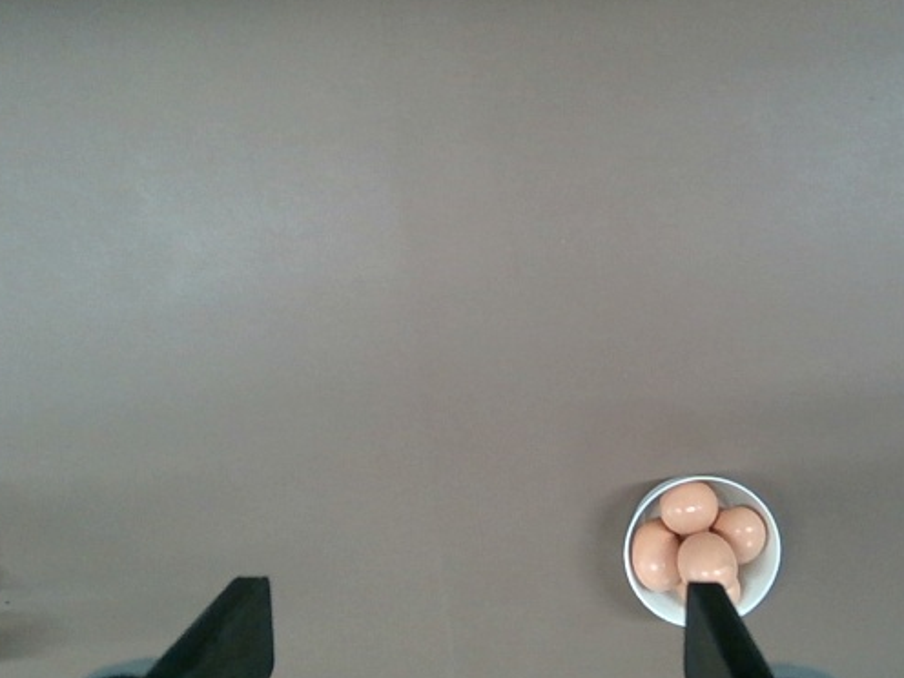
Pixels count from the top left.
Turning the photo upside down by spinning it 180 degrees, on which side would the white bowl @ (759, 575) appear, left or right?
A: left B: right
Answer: A
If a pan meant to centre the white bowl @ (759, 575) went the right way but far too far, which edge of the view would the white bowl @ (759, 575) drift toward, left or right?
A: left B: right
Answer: A
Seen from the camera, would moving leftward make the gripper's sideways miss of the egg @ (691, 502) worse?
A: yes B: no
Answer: A
